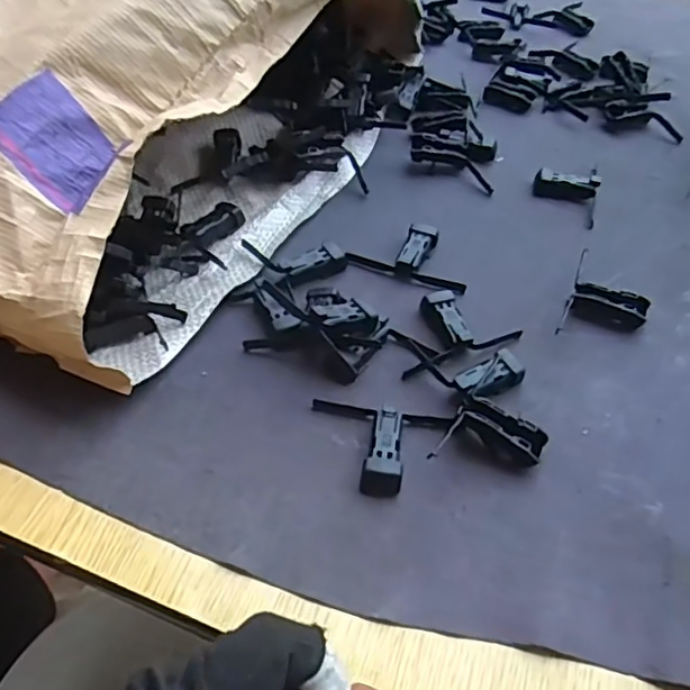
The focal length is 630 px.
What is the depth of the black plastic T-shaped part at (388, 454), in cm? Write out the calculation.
Edge pixels: (312, 403), (453, 422)
Physical size: about 7.6 cm
Size in the image = sqrt((453 - 312)^2 + (422 - 403)^2) = 142 px
Distance = focal length * physical size / size in the image = 630 * 7.6 / 142 = 33.7 cm
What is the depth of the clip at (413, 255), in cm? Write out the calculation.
Edge pixels: (346, 253), (466, 287)
Physical size: about 8.8 cm
Size in the image = sqrt((466 - 346)^2 + (287 - 253)^2) = 125 px
Distance = focal length * physical size / size in the image = 630 * 8.8 / 125 = 44.4 cm
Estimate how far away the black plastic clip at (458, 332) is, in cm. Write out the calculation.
Edge pixels: (402, 375), (523, 332)
Physical size: about 8.0 cm
Size in the image = sqrt((523 - 402)^2 + (375 - 332)^2) = 128 px
Distance = focal length * physical size / size in the image = 630 * 8.0 / 128 = 39.4 cm
